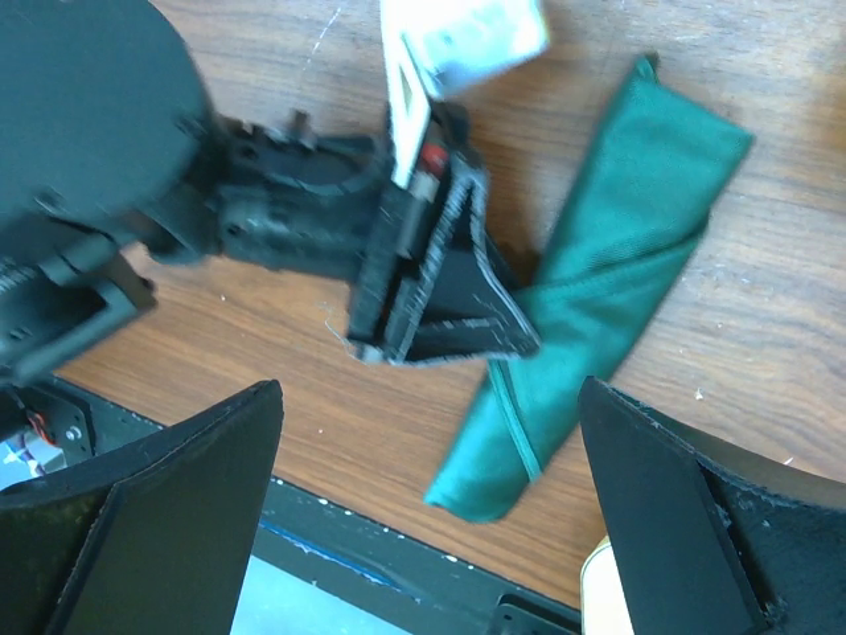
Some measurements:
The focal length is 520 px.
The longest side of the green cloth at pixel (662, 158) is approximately 10.4 inches.
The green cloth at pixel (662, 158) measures 2.3 inches across.
